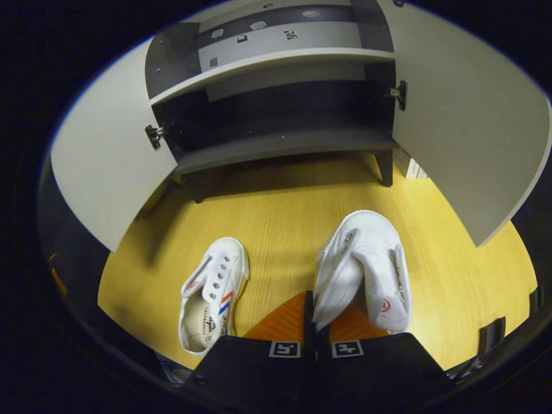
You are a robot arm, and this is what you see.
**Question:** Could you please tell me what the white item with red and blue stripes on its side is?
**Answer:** A white sneaker

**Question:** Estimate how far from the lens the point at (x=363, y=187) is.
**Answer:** 0.361 metres

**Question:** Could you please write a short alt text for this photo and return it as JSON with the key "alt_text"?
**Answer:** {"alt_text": "Fisheye view of a gripper near a pair of white sneakers in front of an open cabinet"}

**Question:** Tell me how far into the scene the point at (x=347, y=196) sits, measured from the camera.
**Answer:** 0.350 metres

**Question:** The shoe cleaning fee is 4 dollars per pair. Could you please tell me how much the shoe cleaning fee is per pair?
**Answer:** 4 dollars

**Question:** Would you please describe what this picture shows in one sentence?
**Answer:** A wide-angle view shows a gripper with orange fingers holding or touching one of two white sneakers on a wood-look surface, in front of a cabinet with its doors open.

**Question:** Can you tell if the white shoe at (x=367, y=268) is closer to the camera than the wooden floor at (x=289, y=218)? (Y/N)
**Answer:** Y

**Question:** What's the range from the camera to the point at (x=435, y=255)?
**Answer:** 0.203 metres

